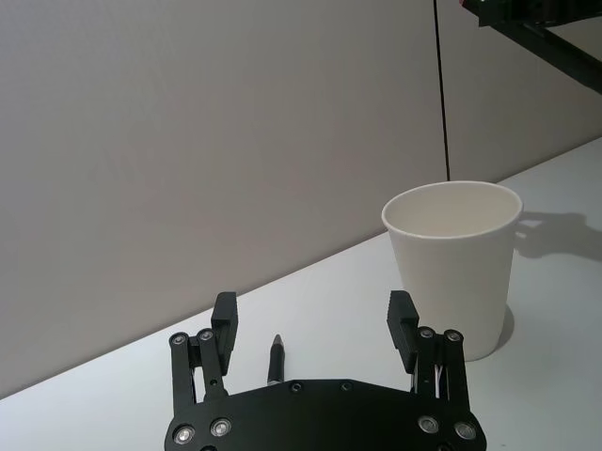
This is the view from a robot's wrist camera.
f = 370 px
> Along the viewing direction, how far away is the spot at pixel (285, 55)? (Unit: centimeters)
36.0 centimeters
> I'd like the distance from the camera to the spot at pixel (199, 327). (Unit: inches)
15.2 inches
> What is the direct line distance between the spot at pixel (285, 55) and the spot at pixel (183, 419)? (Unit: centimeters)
33.8 centimeters
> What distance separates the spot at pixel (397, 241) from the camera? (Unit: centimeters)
23.9 centimeters
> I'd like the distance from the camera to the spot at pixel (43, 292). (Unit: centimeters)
34.4 centimeters
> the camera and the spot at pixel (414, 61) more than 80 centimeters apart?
no
